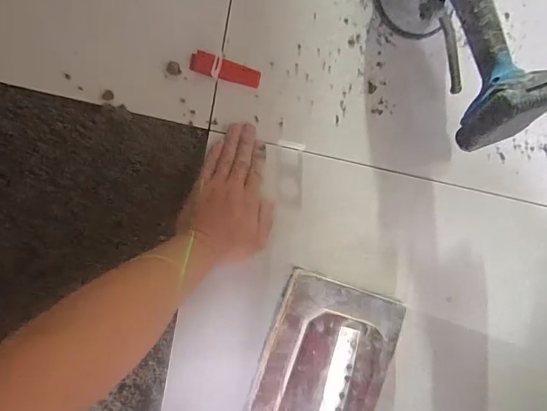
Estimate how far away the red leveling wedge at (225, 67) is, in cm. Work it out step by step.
Opposite edges: (190, 59), (260, 80)
True size ≈ 9.1 cm
Size in the image = √((260 − 190)² + (80 − 59)²) = 73 px
Focal length ≈ 370 px
Depth = focal length × true size ÷ size in the image = 370 × 9.1 ÷ 73 = 46.1 cm
